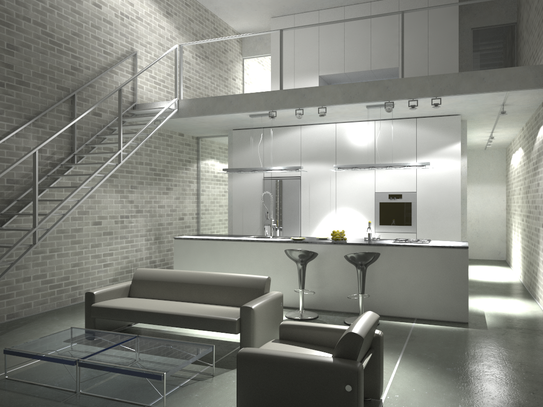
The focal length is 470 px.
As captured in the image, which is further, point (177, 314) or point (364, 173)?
point (364, 173)

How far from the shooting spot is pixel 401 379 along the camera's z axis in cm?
408

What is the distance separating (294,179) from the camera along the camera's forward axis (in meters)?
8.80

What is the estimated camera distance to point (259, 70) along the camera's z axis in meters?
12.4

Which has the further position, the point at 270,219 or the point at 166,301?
the point at 270,219

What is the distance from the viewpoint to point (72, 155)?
22.9 ft

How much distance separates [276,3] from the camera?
34.6ft

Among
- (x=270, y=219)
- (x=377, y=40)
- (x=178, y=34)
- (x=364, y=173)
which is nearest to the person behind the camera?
(x=364, y=173)

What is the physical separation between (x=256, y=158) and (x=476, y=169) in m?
6.99

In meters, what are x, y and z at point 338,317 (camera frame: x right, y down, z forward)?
(0.90, 1.53, 6.31)

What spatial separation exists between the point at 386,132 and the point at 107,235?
505 centimetres

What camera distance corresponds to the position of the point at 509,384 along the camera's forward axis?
396cm

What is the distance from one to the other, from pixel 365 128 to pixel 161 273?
4529 millimetres

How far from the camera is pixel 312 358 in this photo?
9.79ft

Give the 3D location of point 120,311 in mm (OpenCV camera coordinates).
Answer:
(-1614, 1160, 5032)

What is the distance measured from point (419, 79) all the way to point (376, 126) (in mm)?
1763

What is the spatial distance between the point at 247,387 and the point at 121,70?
21.5 feet

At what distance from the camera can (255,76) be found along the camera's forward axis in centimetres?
1242

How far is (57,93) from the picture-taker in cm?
681

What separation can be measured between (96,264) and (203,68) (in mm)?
5230

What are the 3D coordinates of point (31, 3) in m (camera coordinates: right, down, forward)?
(-3.26, -2.72, 6.40)

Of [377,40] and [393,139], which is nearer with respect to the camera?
[393,139]

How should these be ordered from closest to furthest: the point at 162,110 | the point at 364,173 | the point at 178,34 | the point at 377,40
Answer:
1. the point at 162,110
2. the point at 364,173
3. the point at 178,34
4. the point at 377,40
